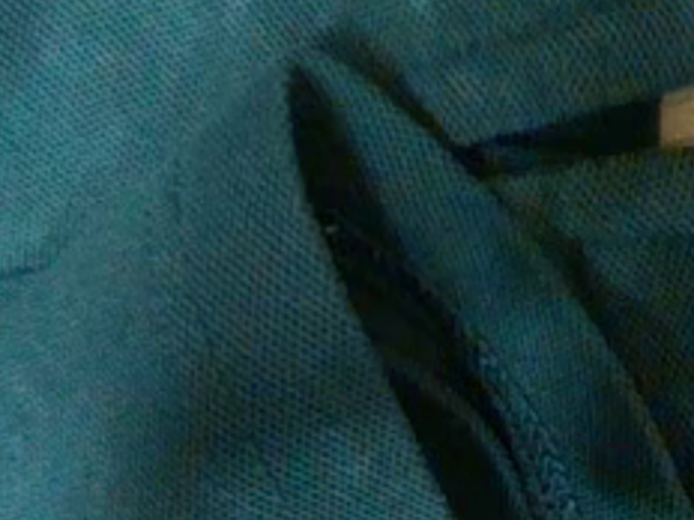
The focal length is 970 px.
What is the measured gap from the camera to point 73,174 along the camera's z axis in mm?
127

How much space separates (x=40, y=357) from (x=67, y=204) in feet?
0.067

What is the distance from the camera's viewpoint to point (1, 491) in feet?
0.425

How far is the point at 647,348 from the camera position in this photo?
0.116 metres

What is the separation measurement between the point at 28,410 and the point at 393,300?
0.167 feet

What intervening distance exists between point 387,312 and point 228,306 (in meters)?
0.020

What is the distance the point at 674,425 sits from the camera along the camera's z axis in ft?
0.380

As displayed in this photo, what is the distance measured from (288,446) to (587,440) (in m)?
0.036

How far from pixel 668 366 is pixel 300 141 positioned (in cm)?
5.2

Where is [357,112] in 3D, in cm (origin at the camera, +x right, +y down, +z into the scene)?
(0.1, -1.7, 11.6)

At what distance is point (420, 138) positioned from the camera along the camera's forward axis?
0.115 m

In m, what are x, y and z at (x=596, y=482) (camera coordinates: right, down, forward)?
(0.030, 0.027, 0.116)

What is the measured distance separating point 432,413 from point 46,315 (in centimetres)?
5.2

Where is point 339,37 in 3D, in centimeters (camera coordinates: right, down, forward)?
(-0.1, -2.6, 11.7)

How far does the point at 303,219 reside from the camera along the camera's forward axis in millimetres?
112

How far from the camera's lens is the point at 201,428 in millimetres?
118

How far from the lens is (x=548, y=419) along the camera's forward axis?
11.7 centimetres

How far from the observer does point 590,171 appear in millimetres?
114
